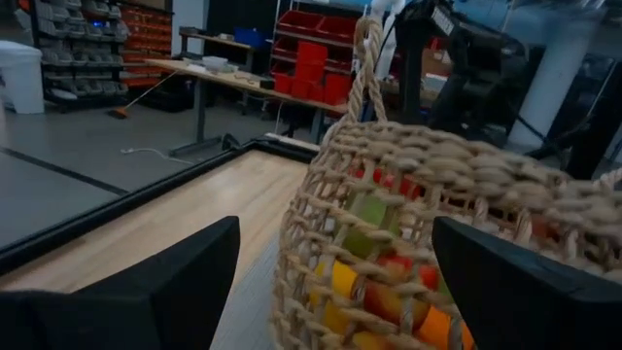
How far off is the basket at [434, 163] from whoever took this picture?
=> I'd estimate 7.0 inches.
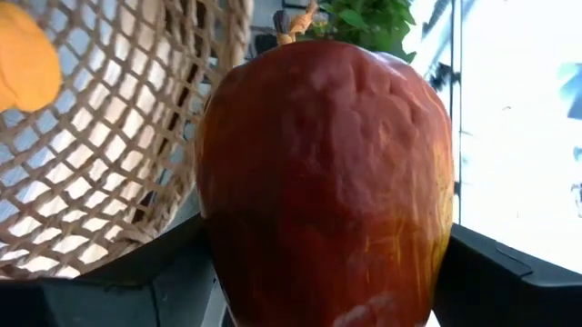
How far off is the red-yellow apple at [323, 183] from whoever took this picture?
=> I'd estimate 2.5 inches.
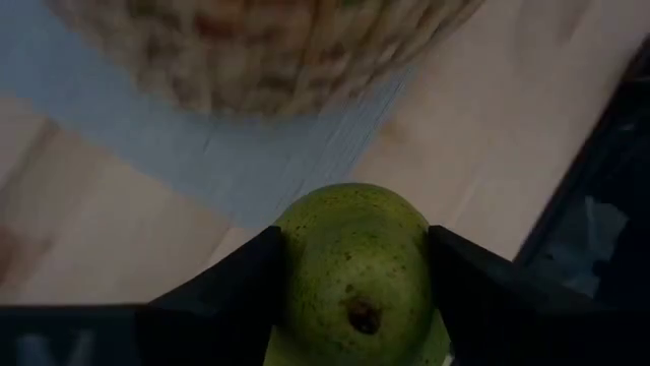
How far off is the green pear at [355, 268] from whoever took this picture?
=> I'd estimate 3.2 inches.
